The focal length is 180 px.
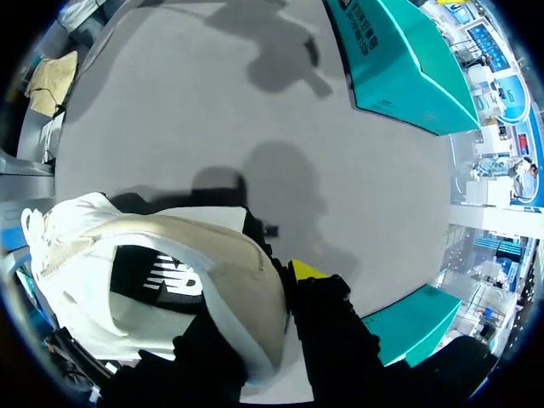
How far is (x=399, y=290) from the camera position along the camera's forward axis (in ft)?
0.986

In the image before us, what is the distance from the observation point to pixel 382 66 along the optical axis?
0.559 ft

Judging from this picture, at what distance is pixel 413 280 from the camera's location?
1.015 ft

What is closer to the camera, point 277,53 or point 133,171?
point 133,171

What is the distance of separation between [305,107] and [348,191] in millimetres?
142

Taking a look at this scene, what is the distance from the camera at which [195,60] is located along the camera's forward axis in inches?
8.06

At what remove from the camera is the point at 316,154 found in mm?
247

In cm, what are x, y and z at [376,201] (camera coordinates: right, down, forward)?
(17.0, 0.9, 27.1)

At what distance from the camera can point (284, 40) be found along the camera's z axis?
0.228 metres

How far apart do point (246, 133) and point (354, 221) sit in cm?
20.8

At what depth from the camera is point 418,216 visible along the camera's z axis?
29.7 cm

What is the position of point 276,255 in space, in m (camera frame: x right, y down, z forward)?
(0.001, 0.083, 0.243)

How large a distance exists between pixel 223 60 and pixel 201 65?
0.035m

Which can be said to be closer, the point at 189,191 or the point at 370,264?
the point at 189,191

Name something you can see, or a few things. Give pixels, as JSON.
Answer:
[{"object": "shoe", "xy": [145, 256]}]

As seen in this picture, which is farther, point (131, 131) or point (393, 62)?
point (131, 131)

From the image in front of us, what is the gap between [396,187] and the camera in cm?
27.9

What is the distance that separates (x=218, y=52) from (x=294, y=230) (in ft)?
0.998
